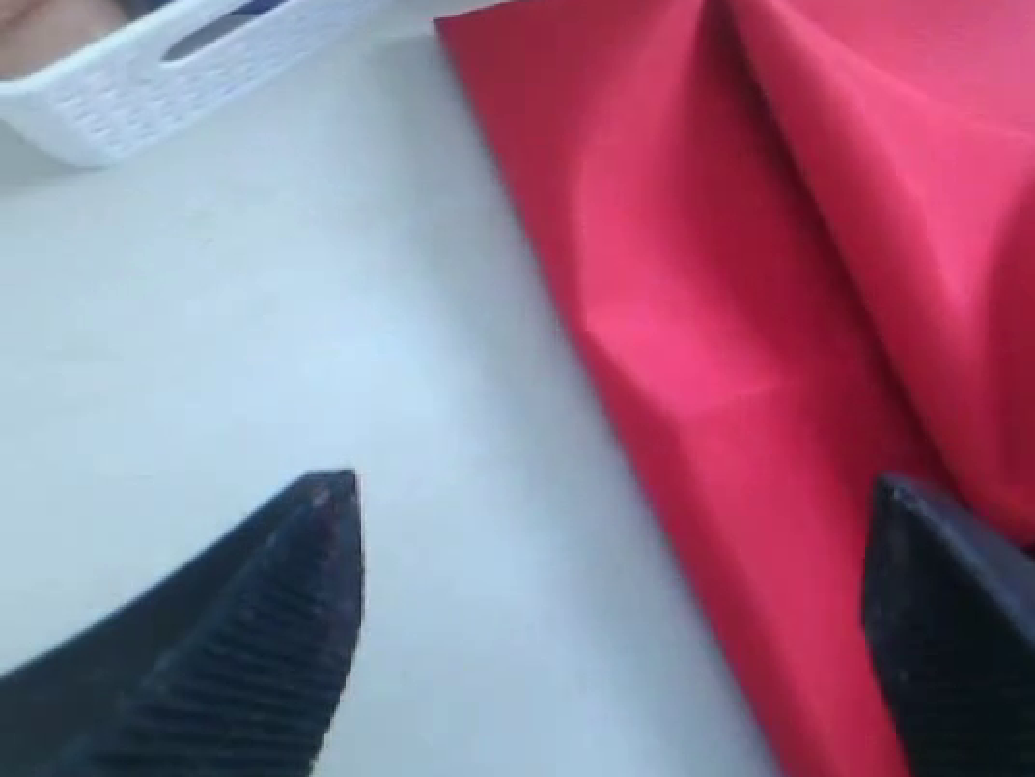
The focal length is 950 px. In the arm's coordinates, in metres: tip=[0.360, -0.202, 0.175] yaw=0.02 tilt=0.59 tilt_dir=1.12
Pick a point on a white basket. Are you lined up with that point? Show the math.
White basket: at (109, 99)
Spot straight below the gripper: (444, 478)
Offset right in the image ≈ -0.093 m
Offset up in the image ≈ 0.098 m
Image right, in the arm's axes = (cos(yaw), sin(yaw)) = (cos(0.02), sin(0.02)) = (1.000, 0.020)
Image up, in the arm's axes = (-sin(yaw), cos(yaw)) = (-0.020, 1.000)
Move = offset right * image right + offset up * image up = -0.093 * (1.000, 0.020) + 0.098 * (-0.020, 1.000) = (-0.095, 0.096) m
New position = tip + move = (0.360, -0.202) + (-0.095, 0.096) = (0.265, -0.106) m
Length of the move = sqrt((-0.095)^2 + 0.096^2) = 0.135 m
Lined up (within 0.02 m)? 0.135 >= 0.02, so no
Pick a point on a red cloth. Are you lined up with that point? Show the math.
Red cloth: at (864, 167)
Spot straight below the gripper: (444, 478)
Offset right in the image ≈ 0.136 m
Offset up in the image ≈ 0.105 m
Image right, in the arm's axes = (cos(yaw), sin(yaw)) = (cos(0.02), sin(0.02)) = (1.000, 0.020)
Image up, in the arm's axes = (-sin(yaw), cos(yaw)) = (-0.020, 1.000)
Move = offset right * image right + offset up * image up = 0.136 * (1.000, 0.020) + 0.105 * (-0.020, 1.000) = (0.134, 0.108) m
New position = tip + move = (0.360, -0.202) + (0.134, 0.108) = (0.494, -0.094) m
Length of the move = sqrt(0.134^2 + 0.108^2) = 0.172 m
Lined up (within 0.02 m)? 0.172 >= 0.02, so no
